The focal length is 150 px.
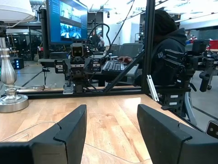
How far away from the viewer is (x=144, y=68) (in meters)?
0.80

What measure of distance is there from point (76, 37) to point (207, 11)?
17.205ft

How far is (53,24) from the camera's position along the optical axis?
105.7 centimetres

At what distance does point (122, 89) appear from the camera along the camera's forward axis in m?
0.84

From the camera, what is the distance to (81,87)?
29.81 inches

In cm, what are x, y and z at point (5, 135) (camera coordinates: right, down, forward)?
(-30.9, 15.9, 41.1)

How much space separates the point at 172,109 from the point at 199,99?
9.561ft

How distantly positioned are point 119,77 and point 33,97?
44.3cm

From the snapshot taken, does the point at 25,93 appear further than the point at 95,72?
Yes

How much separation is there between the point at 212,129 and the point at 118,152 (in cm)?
28.5

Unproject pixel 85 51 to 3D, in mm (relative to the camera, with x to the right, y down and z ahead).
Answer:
(-99, -126, 603)

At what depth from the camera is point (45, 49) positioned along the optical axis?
117.9cm

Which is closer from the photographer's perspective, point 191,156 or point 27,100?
point 191,156

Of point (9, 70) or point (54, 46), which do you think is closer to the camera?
point (9, 70)

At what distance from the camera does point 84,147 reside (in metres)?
0.38

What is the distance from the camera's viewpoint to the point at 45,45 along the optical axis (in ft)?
3.83

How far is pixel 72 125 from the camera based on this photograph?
7.1cm
